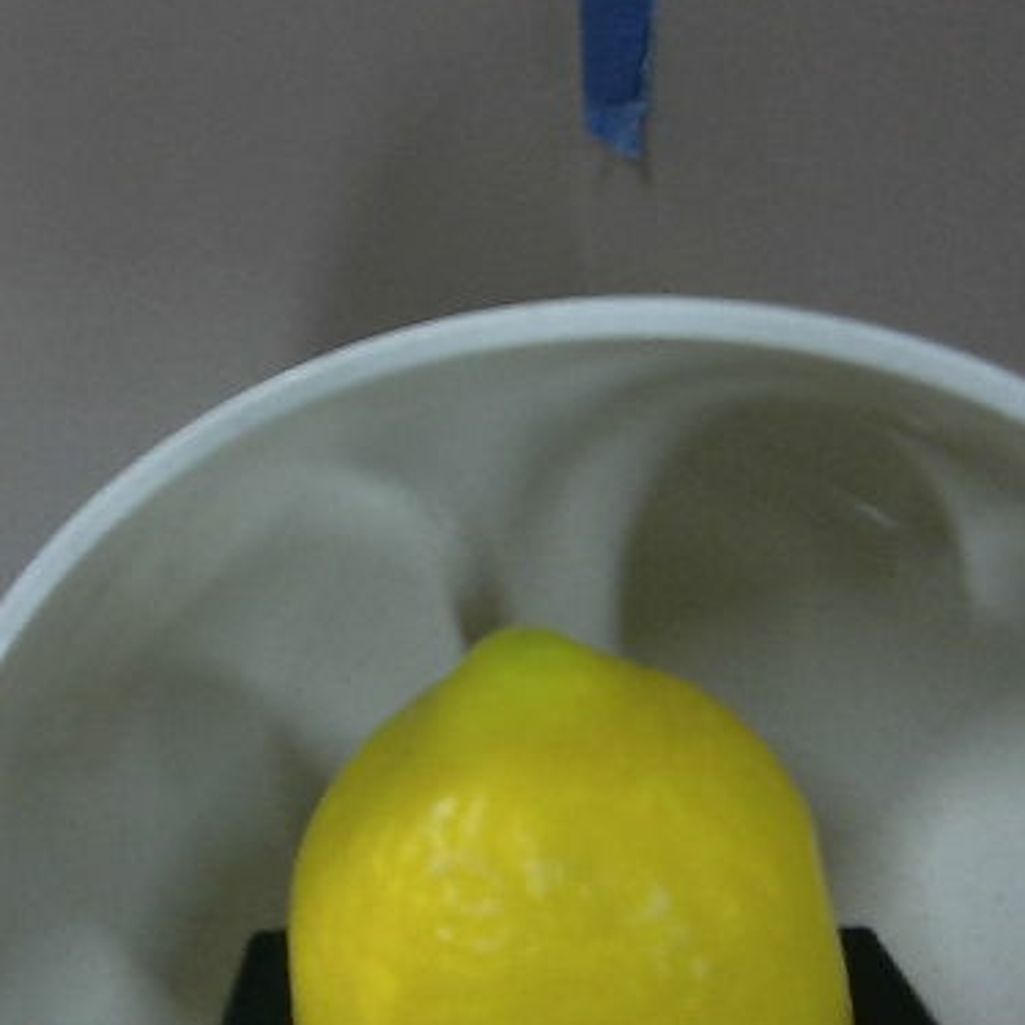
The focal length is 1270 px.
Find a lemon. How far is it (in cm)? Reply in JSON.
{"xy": [565, 966], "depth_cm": 12.8}
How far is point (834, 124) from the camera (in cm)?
16.6
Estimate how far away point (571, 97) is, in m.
0.17
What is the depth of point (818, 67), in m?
0.17
